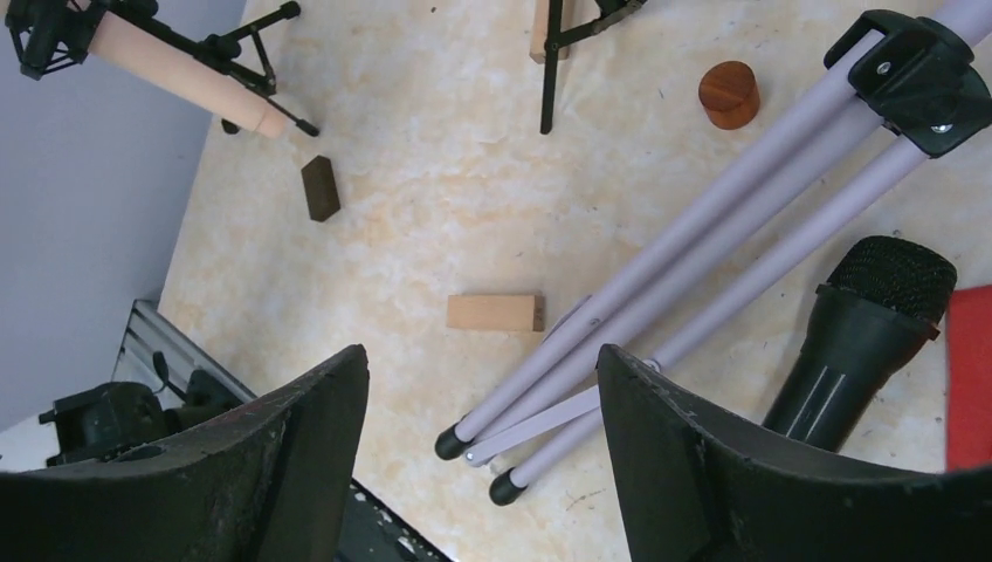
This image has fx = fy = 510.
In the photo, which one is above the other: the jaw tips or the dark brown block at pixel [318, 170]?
the dark brown block at pixel [318, 170]
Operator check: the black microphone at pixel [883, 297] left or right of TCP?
right
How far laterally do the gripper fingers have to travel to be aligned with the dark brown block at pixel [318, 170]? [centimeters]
left 16.9 centimeters
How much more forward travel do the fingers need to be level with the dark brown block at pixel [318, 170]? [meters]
~0.324 meters
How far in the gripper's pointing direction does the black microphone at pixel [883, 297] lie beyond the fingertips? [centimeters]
~5.5 centimeters
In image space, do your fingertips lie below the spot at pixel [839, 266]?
yes
